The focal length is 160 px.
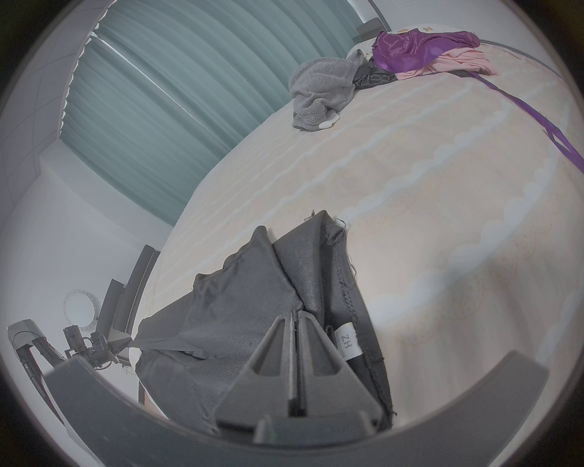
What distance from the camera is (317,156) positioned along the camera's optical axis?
211 millimetres

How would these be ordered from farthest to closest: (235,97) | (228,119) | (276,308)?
(228,119) → (235,97) → (276,308)

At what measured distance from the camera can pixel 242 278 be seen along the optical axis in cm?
14.7

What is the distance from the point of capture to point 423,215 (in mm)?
89

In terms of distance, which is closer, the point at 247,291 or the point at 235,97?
the point at 247,291

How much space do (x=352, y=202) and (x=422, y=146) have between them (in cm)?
9.3

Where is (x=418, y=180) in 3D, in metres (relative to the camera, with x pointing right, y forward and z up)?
(0.102, 0.102, 0.043)

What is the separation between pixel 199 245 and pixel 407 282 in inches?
15.06

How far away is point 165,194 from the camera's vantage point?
1821 mm

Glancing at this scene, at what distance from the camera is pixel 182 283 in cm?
29.5

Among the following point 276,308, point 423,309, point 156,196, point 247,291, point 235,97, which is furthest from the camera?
point 156,196

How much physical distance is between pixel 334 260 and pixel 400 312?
0.180ft

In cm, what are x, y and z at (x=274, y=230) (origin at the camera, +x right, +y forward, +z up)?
(-2.0, 18.0, 0.4)

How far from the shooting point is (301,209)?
0.170m

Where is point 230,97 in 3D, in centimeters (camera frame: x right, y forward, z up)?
(-53.8, 106.5, 120.0)

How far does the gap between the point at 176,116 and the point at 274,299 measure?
1.940 metres

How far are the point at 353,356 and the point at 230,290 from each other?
0.128 m

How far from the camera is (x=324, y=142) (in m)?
0.222

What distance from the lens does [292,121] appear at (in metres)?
0.433

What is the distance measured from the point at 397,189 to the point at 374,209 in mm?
26

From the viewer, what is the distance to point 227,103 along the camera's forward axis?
1.104 metres

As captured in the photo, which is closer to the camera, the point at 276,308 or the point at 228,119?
the point at 276,308

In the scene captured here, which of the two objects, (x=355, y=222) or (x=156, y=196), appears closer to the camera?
(x=355, y=222)
